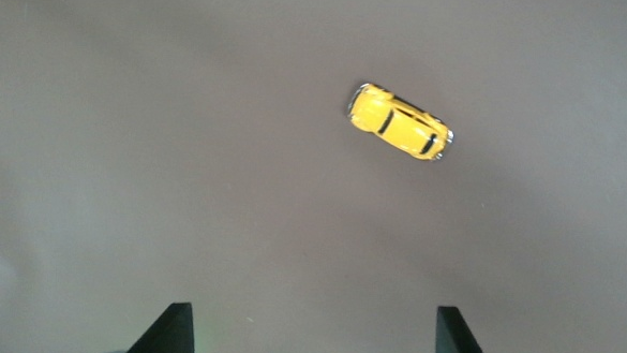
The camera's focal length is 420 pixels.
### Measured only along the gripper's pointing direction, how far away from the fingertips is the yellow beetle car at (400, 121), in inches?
10.3 in.

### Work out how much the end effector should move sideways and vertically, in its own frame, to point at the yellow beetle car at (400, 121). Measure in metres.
0.068 m to the right, 0.072 m up.

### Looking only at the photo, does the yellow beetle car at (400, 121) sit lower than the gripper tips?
No.

